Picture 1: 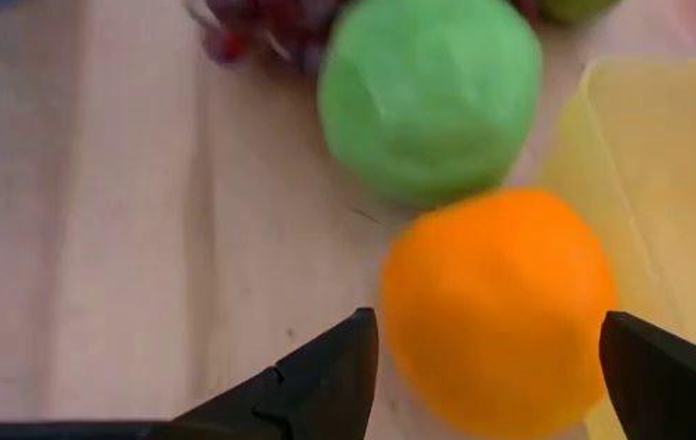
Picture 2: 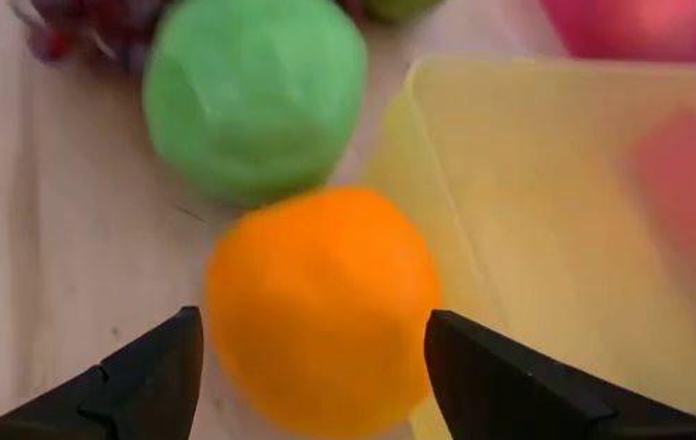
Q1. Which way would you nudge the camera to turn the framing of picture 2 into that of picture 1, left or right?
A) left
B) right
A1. A) left

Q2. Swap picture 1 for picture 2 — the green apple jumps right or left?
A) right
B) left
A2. B) left

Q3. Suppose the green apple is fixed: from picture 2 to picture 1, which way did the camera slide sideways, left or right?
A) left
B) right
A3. A) left

